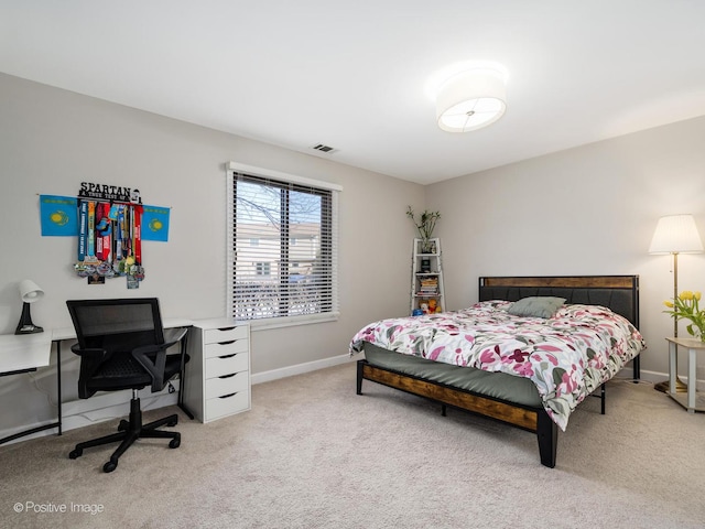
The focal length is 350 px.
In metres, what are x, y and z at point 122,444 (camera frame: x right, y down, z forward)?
(-1.37, 1.08, 2.09)

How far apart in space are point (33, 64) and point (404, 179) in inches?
156

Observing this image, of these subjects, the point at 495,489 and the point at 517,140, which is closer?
the point at 495,489

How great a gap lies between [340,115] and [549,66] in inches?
62.3

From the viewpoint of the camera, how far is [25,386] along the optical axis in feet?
7.78

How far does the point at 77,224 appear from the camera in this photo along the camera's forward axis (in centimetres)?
257

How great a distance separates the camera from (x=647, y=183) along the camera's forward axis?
3.43 m

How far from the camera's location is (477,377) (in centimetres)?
232

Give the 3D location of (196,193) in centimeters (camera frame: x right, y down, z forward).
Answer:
(-141, -64, 315)

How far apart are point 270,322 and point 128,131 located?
207 centimetres

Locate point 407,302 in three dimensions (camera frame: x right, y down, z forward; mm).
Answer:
(793, 553, 5070)

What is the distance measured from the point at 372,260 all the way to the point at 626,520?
3.41 metres

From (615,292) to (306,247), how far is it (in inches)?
127

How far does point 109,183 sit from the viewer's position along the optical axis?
2719mm

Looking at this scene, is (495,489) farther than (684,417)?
No

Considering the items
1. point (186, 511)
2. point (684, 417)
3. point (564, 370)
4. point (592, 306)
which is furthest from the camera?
point (592, 306)

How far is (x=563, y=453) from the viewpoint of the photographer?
82.4 inches

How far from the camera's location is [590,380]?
7.35 ft

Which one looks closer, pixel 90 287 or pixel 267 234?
pixel 90 287

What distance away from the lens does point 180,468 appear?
197cm

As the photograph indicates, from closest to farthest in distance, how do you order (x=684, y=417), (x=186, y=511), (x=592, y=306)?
1. (x=186, y=511)
2. (x=684, y=417)
3. (x=592, y=306)

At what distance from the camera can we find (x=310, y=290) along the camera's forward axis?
396 centimetres

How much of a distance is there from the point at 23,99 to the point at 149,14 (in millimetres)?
1339
